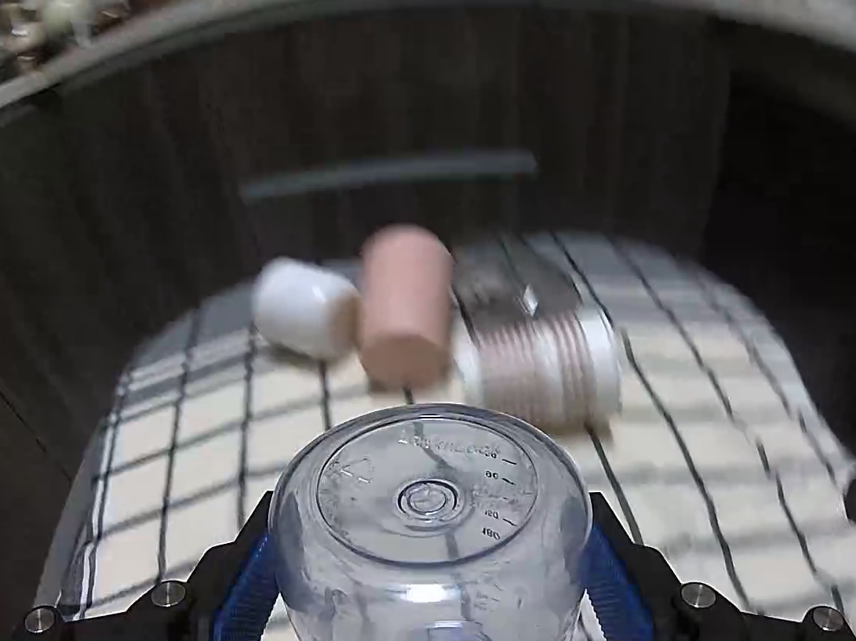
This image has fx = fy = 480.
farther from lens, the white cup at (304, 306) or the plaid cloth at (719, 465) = white cup
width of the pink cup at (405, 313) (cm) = 6.2
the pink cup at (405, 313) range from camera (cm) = 31.6
